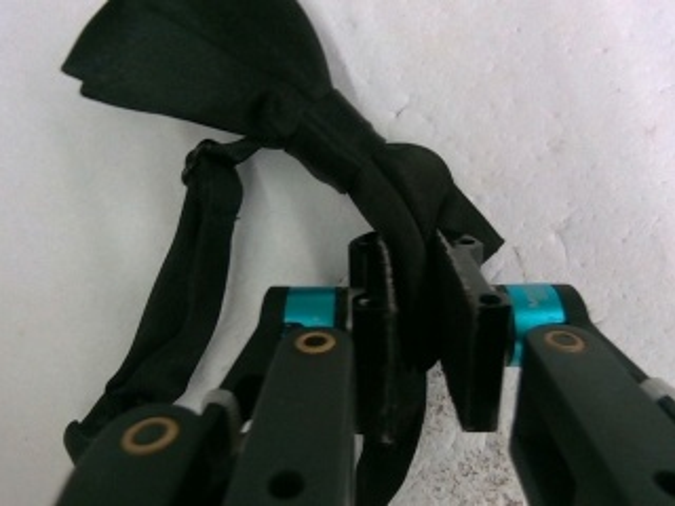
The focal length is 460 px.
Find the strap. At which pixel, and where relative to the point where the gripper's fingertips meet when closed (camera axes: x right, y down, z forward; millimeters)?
(193, 285), offset (-47, 1, -8)

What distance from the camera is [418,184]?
0.086 meters

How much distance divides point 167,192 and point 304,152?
0.047 metres

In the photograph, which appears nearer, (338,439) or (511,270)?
(338,439)

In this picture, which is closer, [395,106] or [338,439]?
[338,439]

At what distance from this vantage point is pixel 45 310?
118 mm

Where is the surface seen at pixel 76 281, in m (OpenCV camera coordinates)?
(-0.065, 0.007, 0.117)

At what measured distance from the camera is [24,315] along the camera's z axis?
0.390 feet

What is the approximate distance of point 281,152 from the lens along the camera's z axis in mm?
112

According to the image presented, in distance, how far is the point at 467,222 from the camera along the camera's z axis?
0.093 m

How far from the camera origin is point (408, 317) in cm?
8.5

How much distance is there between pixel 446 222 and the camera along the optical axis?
0.089 metres

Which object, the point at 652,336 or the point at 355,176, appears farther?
the point at 652,336

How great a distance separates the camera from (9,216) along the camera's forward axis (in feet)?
0.386

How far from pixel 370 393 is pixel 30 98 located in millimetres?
108

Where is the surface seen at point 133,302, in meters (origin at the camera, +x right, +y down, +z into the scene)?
(-0.050, 0.012, 0.117)

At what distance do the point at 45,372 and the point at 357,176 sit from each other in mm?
96
